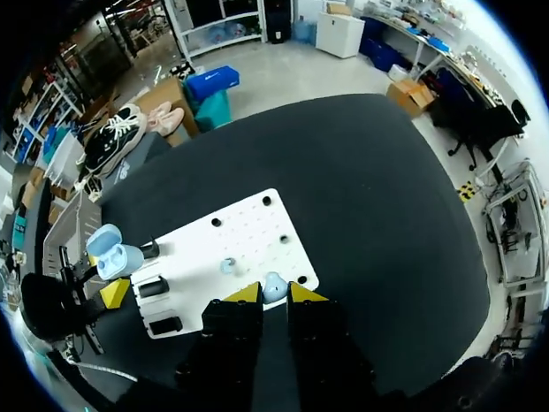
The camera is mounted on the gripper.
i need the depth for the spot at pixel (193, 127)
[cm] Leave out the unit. 100.4
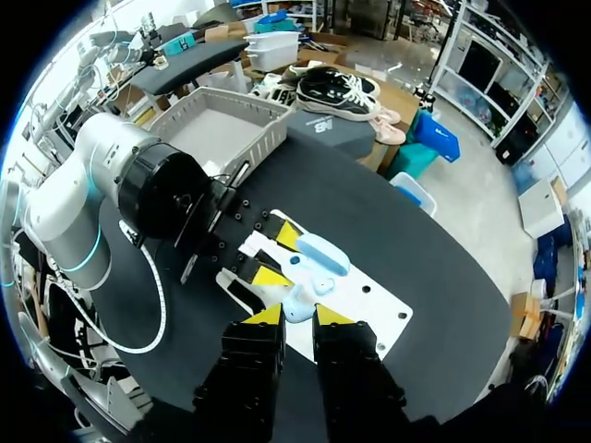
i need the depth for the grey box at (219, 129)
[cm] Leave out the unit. 42.2
